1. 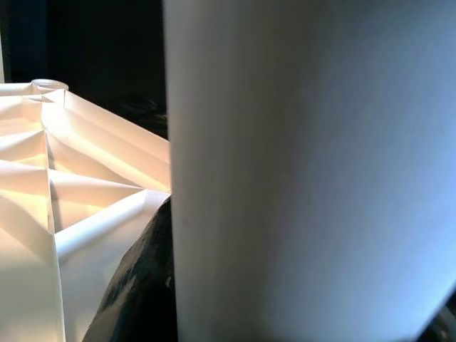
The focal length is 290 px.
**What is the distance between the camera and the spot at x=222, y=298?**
around 6.1cm

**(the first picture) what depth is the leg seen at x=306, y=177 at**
around 4.9cm

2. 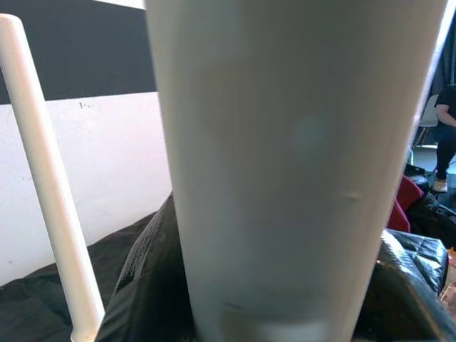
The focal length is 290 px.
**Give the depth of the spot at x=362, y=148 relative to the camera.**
around 4.9cm

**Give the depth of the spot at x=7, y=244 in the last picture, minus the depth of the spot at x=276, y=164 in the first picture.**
47.4cm

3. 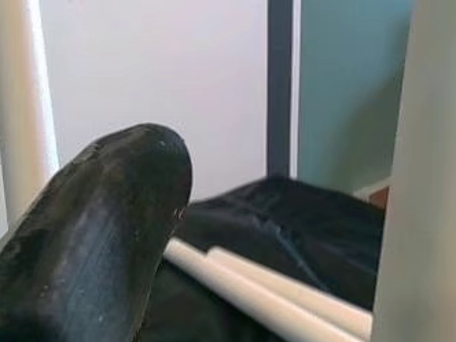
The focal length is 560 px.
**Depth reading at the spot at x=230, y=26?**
around 88.5cm

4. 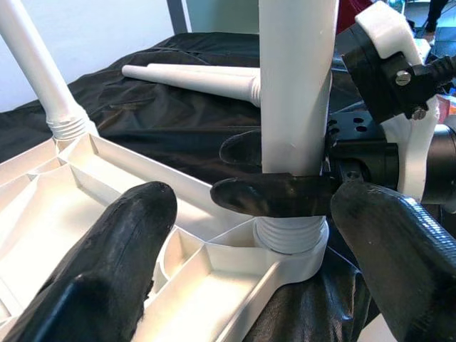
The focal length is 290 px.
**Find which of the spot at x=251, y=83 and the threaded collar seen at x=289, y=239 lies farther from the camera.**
the spot at x=251, y=83

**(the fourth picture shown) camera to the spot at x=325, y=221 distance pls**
around 20.2cm

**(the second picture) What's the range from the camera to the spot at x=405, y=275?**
around 6.1cm

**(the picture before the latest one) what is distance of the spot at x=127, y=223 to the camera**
around 7.7cm

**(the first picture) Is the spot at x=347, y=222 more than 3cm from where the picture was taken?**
yes

